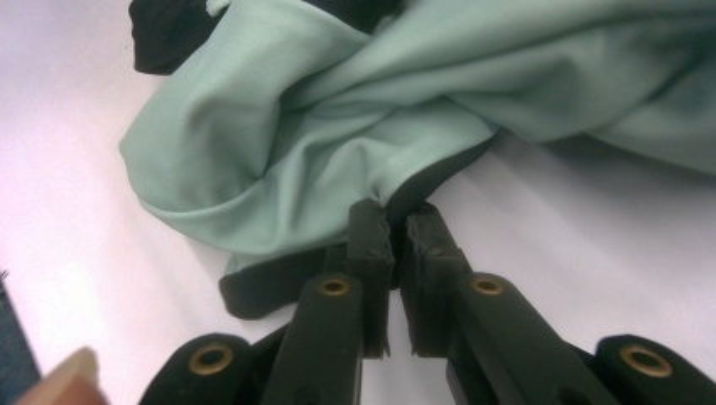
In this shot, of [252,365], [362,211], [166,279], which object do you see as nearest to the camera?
[252,365]

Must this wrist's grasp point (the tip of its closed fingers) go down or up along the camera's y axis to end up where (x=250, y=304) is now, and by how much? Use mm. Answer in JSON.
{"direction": "down", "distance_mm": 24}

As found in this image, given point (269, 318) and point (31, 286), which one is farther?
point (31, 286)

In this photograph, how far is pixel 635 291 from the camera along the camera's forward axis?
11.4cm

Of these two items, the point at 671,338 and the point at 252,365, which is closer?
the point at 252,365

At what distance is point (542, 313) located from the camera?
0.385 ft

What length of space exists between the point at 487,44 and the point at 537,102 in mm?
36

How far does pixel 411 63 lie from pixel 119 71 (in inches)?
5.38

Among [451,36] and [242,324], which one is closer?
[451,36]

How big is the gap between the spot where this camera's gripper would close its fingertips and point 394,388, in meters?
0.056

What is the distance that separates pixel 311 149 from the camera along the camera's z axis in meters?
0.107

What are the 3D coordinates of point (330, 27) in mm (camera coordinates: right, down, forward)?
(-8, -53, 110)

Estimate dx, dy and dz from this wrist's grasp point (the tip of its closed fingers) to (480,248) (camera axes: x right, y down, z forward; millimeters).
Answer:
(33, 9, 12)

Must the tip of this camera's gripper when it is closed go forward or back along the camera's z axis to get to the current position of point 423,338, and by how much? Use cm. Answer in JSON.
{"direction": "back", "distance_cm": 3.5}

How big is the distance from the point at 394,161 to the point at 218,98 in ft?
0.199

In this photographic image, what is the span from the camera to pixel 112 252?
149 mm

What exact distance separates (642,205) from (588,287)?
1.27 inches

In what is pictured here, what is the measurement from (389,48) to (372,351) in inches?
3.27

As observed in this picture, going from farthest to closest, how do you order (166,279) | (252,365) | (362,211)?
(166,279) → (362,211) → (252,365)

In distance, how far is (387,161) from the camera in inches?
3.88

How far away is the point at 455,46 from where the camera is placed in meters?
0.099

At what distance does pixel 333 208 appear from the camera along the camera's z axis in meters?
0.106

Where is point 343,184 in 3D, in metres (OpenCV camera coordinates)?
(-0.004, -0.005, 0.106)

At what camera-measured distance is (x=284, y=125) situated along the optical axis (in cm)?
11.7

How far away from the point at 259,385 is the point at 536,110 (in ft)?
0.341

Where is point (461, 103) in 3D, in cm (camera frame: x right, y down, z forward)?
(2.8, -2.6, 9.7)

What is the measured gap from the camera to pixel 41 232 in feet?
0.516
